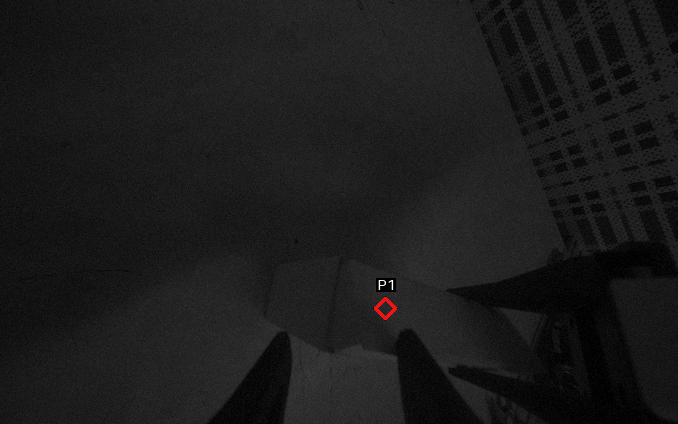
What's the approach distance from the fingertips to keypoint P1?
0.017 metres
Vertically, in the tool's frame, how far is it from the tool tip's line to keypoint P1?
Up by 0.001 metres
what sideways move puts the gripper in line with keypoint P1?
Right by 0.020 metres
